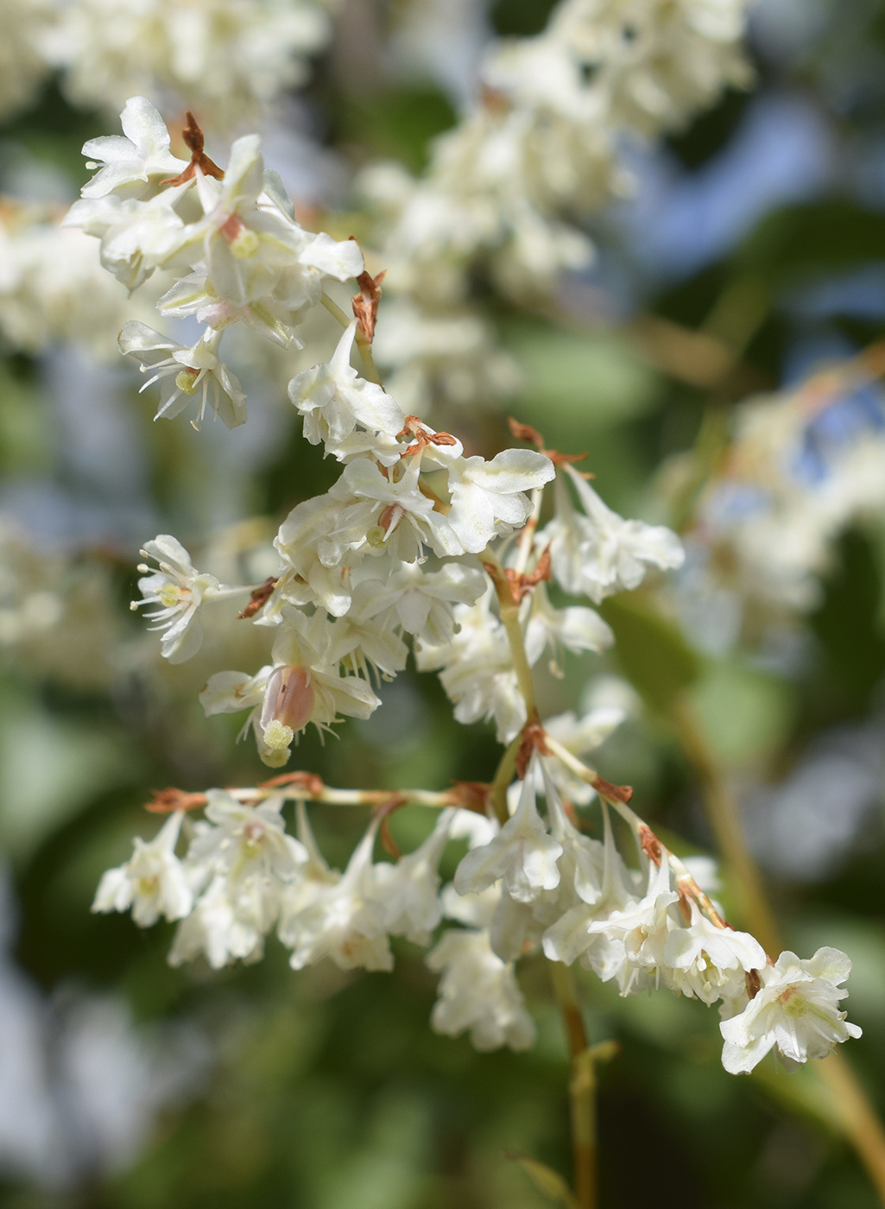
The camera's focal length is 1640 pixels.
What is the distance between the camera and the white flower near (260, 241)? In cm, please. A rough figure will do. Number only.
9
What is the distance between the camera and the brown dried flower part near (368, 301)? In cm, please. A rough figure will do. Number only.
9
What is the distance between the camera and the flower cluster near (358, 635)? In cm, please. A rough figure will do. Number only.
10
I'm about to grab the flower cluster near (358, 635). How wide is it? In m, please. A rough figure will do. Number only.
0.04
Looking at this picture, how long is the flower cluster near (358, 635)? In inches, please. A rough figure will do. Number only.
3
